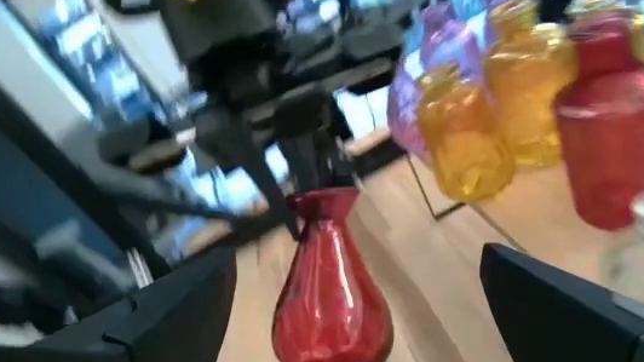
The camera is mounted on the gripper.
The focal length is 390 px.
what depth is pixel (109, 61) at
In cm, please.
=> Around 306.2 centimetres
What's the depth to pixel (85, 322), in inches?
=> Around 2.5 inches
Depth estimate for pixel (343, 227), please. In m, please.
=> Around 0.222 metres
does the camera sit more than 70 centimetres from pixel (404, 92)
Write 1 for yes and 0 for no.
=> 0
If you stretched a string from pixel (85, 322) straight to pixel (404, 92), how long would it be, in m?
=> Around 0.349 metres
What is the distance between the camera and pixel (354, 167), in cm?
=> Around 77.4 centimetres
